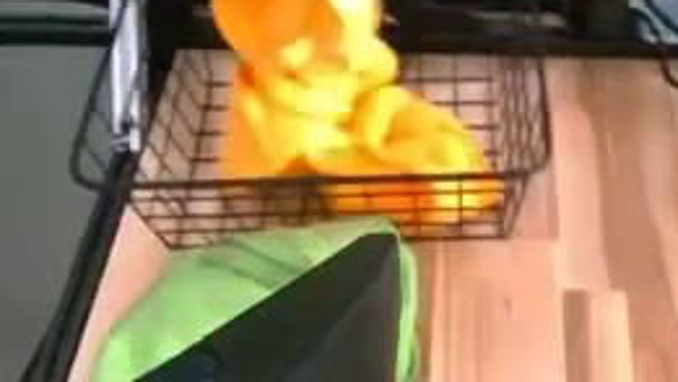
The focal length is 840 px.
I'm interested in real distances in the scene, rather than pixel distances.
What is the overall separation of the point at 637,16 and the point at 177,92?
1.279 feet

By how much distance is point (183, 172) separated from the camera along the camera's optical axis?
0.682 metres

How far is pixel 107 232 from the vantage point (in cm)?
66.0

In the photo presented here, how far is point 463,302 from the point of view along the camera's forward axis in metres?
0.587

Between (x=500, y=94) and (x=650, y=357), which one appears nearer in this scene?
(x=650, y=357)

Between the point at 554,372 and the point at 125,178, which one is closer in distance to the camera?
the point at 554,372

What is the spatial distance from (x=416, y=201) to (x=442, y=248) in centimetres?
5.1

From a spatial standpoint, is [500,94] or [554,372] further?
[500,94]

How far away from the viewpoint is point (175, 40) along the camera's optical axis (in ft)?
2.434

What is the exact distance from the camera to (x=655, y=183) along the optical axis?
622 mm

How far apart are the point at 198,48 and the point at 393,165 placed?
26.7cm

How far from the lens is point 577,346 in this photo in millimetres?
555

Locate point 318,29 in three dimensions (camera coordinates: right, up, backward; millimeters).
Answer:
(-10, 91, -485)

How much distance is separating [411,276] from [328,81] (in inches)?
5.58

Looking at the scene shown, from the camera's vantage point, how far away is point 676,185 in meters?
0.618

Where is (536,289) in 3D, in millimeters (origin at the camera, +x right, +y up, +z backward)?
(138, -69, -584)

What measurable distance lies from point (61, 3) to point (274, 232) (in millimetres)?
360

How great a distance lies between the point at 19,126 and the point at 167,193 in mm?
1406

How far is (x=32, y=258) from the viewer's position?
5.759ft

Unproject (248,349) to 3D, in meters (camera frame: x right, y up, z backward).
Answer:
(-0.007, -0.013, -0.077)

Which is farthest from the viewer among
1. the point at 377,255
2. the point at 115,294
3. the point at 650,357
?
the point at 115,294

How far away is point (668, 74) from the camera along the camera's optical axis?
679mm

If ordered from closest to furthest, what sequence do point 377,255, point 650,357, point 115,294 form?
point 377,255, point 650,357, point 115,294
